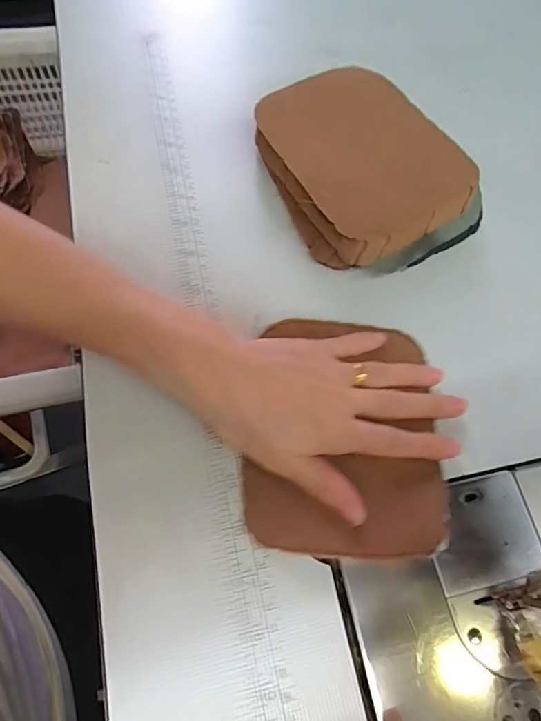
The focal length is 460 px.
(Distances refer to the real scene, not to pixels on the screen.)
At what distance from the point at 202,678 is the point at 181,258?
242 millimetres

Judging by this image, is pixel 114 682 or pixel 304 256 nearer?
pixel 114 682

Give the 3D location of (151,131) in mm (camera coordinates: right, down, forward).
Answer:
(-93, -179, 357)

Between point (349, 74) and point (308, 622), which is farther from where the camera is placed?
point (349, 74)

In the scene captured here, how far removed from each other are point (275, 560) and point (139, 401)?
0.12 m

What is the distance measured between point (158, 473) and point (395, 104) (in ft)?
1.01

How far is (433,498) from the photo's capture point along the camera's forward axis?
0.850 ft

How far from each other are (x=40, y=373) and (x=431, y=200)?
326 millimetres

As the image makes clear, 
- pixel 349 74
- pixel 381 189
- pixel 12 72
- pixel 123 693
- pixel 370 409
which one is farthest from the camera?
pixel 12 72

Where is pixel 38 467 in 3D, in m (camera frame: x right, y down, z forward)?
(-0.407, 0.188, 0.799)

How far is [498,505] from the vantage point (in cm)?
26.5

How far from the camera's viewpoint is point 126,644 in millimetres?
223

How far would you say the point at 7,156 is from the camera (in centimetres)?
50.4

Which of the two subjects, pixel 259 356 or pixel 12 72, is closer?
pixel 259 356

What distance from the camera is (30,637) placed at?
0.32m

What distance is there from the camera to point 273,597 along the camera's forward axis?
238mm

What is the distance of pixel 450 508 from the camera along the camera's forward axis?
0.858ft

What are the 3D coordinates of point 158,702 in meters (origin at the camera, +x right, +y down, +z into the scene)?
(-0.053, 0.162, 0.216)

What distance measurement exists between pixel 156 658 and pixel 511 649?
0.593 ft

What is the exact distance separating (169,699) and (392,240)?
28.7 centimetres

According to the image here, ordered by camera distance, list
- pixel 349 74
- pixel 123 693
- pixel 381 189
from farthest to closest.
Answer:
pixel 349 74 → pixel 381 189 → pixel 123 693

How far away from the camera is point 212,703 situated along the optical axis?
0.718 ft

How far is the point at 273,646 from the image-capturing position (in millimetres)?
229
